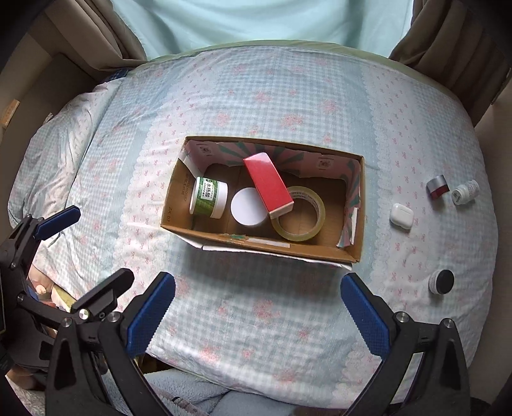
Right or left: which direction should I push the earbud case at (401,216) to close its gap with the photo's centre line?
Answer: left
To make the centring error on the earbud case at (401,216) worse, should the camera be rotated left or right?
Answer: left
